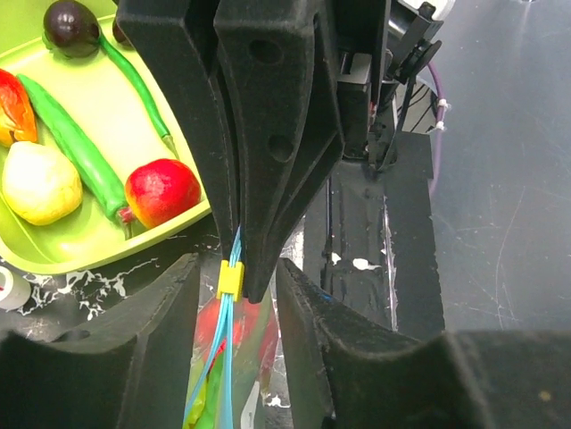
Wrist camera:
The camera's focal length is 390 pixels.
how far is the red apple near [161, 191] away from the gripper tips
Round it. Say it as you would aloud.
twenty-three centimetres
